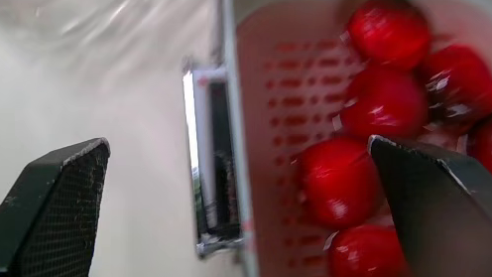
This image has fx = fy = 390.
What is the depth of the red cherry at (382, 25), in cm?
14.6
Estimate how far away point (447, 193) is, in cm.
7.0
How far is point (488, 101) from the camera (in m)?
0.139
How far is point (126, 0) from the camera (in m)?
0.172
